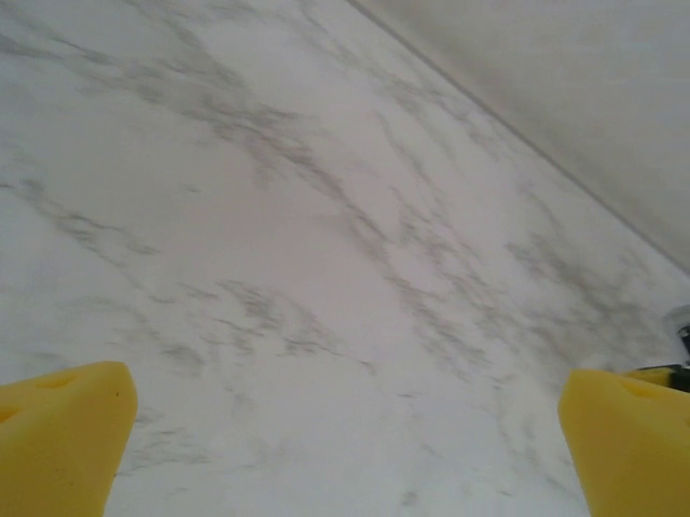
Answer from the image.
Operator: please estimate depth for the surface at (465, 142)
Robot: 46.8 cm
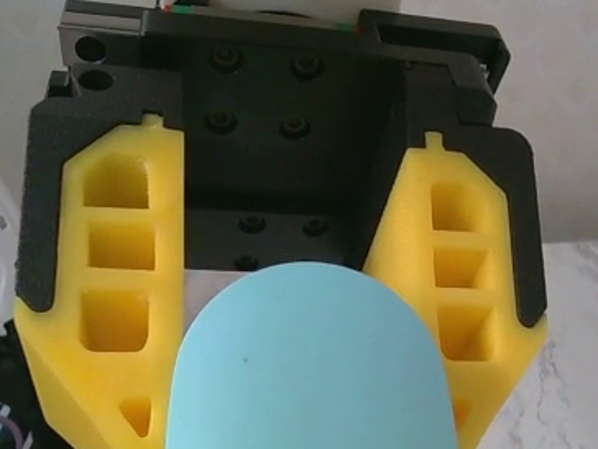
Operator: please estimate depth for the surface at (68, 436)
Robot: 10.2 cm
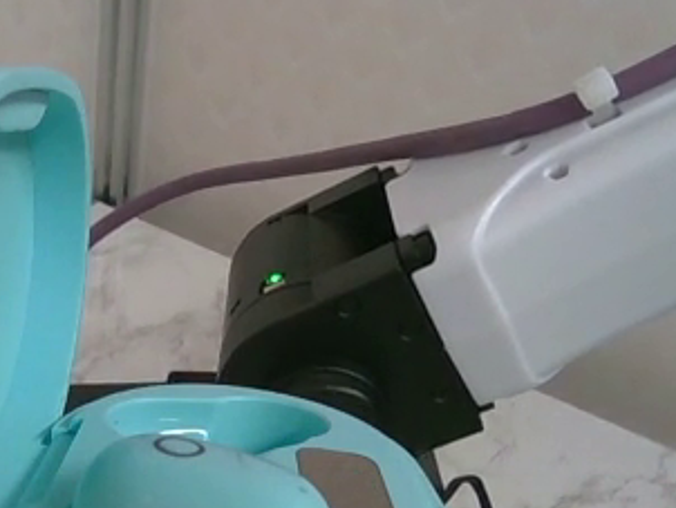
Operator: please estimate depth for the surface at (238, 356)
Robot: 22.7 cm
